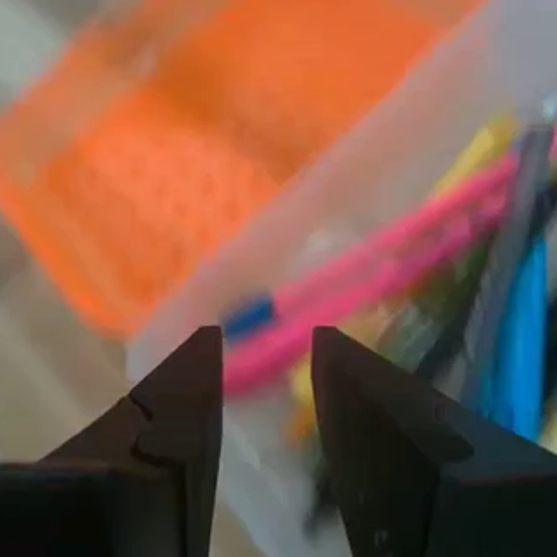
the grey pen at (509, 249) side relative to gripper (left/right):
right
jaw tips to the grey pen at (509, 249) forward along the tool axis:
7.3 cm
